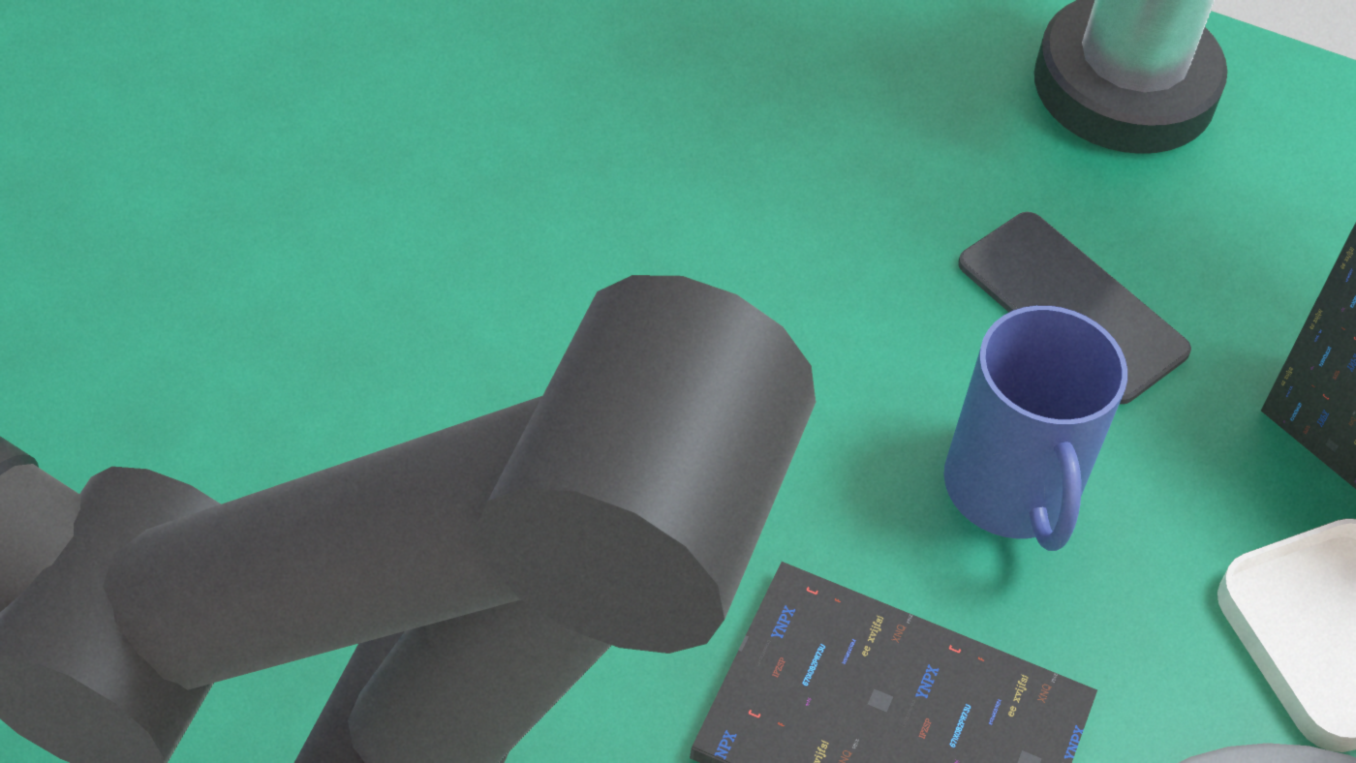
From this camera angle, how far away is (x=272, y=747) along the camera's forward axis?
3.569 ft

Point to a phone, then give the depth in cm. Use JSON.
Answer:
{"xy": [1076, 284], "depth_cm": 130.4}

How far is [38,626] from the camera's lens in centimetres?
79.6

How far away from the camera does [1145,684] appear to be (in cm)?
114.7

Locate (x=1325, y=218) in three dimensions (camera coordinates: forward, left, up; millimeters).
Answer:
(1363, -421, 106)

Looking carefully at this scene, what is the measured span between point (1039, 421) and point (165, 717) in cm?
50.4

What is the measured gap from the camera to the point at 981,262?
51.51 inches

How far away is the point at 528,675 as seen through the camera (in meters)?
0.780

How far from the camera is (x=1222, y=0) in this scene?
2373mm

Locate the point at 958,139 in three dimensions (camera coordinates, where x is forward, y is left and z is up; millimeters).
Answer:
(1381, -185, 159)

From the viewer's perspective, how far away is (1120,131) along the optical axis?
1366 millimetres

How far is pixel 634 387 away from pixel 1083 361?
0.560 meters

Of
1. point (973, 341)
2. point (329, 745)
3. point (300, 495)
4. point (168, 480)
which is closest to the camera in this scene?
point (300, 495)

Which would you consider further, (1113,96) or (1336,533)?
(1113,96)

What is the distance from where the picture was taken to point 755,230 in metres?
1.322

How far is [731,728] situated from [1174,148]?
0.534 meters

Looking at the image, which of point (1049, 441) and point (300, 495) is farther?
point (1049, 441)

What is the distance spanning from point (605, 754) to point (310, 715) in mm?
157
